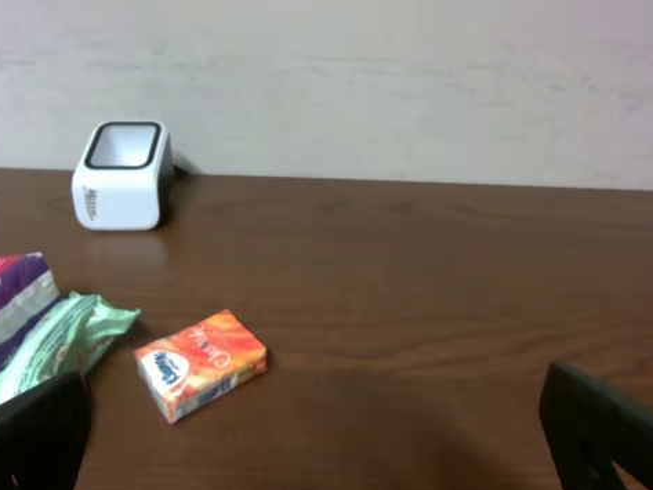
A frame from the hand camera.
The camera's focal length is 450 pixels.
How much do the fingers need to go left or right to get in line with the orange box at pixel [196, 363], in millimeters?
Taken left-right from the claw, the orange box at pixel [196, 363] is located 72 millimeters to the left.
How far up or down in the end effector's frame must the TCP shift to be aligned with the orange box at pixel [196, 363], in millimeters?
The TCP, moving up or down in the gripper's own frame to center on the orange box at pixel [196, 363], needs to go 115 millimeters down.
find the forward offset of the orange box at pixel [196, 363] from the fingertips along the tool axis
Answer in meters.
The orange box at pixel [196, 363] lies ahead of the gripper tips, along the gripper axis, by 0.156 meters.
